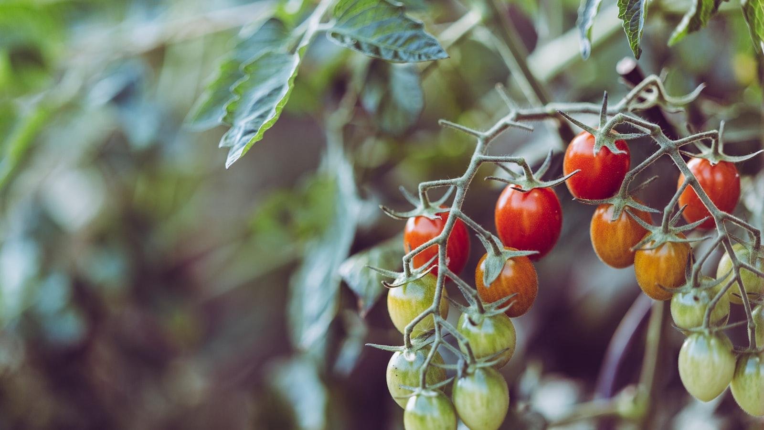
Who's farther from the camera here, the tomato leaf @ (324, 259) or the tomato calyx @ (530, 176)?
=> The tomato leaf.
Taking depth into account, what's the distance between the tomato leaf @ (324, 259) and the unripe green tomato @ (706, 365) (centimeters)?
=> 23.2 centimeters.
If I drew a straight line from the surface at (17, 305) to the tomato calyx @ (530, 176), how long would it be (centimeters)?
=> 48.4 centimeters.
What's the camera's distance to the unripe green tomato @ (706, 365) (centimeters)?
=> 32.8 centimeters.
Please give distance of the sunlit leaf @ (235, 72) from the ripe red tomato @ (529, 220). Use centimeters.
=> 17.5 centimeters.
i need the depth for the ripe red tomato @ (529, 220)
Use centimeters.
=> 36.5 centimeters.
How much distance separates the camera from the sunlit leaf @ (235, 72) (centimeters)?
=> 44.6 centimeters.
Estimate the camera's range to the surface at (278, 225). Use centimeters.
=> 62.5 centimeters.
